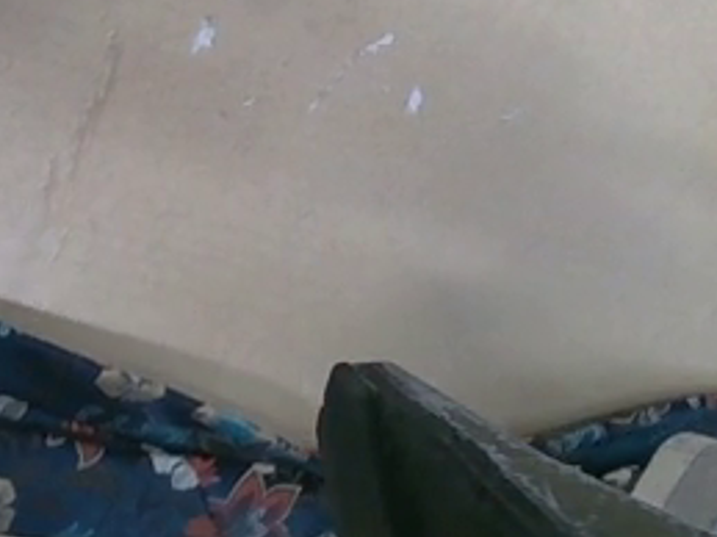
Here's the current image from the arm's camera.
The picture puts the spot at pixel column 250, row 167 at a depth of 0.310 meters.
In this image, the depth of the spot at pixel column 34, row 278 is roughly 0.282 meters.
The camera sees the spot at pixel column 388, row 507 at a depth of 0.143 meters.
